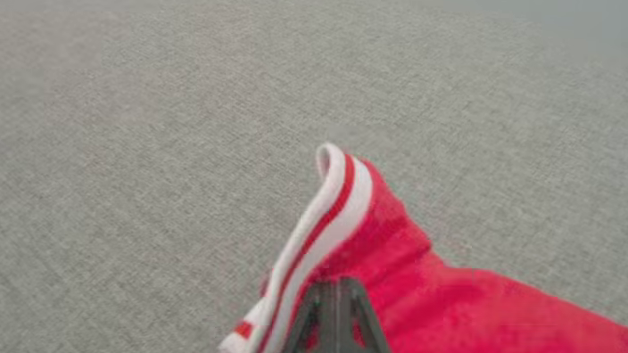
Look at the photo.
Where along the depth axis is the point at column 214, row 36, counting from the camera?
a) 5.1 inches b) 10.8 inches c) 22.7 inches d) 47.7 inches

b

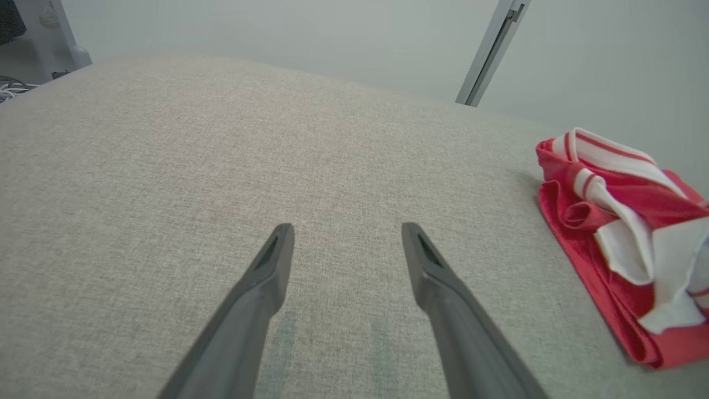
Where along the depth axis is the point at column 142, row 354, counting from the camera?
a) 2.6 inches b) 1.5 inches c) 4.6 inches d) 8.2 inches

c

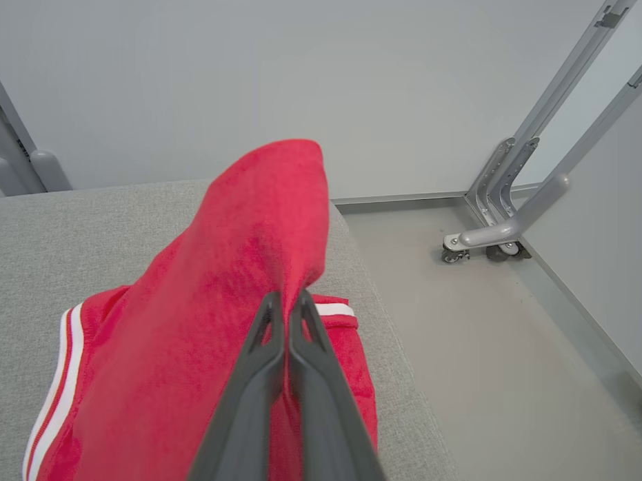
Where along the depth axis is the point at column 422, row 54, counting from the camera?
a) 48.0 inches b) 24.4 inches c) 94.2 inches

b

